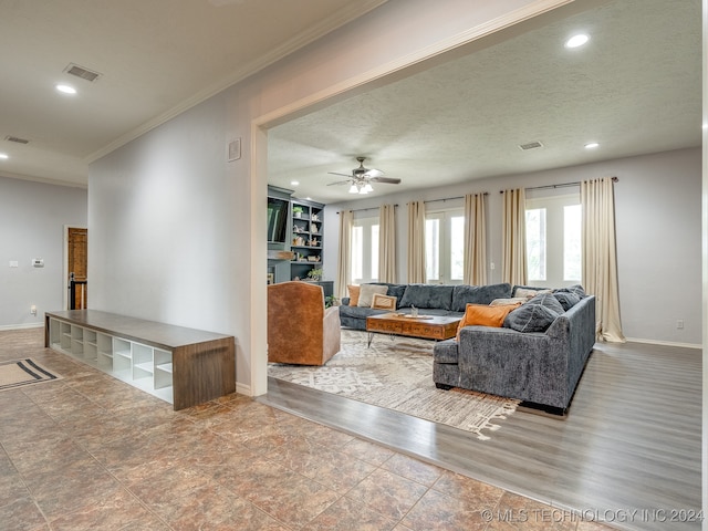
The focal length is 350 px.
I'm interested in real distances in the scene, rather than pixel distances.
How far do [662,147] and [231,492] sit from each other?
6.83 metres

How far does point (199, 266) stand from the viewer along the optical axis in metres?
3.62

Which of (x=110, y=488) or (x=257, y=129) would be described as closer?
(x=110, y=488)

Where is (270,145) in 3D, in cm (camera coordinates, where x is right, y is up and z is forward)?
(-121, 173, 509)

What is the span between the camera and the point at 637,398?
3.12 m

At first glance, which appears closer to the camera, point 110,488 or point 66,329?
point 110,488

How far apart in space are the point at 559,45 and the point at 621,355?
401 cm

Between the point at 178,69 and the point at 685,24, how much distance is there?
400 centimetres

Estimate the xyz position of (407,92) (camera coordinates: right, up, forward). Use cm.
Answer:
(54, 173, 354)

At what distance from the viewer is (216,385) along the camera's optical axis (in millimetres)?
3082

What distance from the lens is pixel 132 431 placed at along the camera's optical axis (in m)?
2.46

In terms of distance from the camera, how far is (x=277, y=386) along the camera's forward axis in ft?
11.2

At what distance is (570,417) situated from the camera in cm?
273

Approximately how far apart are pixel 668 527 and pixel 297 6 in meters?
3.49

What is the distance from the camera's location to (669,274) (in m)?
5.35

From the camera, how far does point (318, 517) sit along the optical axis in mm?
1596

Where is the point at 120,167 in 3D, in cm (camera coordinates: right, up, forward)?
(-326, 136, 492)

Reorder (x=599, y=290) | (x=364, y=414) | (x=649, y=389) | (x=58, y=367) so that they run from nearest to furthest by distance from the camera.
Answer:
(x=364, y=414), (x=649, y=389), (x=58, y=367), (x=599, y=290)

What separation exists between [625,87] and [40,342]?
328 inches

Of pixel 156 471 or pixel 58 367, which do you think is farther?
pixel 58 367

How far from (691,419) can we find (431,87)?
11.4ft

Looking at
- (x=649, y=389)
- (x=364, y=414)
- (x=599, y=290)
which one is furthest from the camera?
(x=599, y=290)

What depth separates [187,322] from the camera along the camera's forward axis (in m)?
3.73
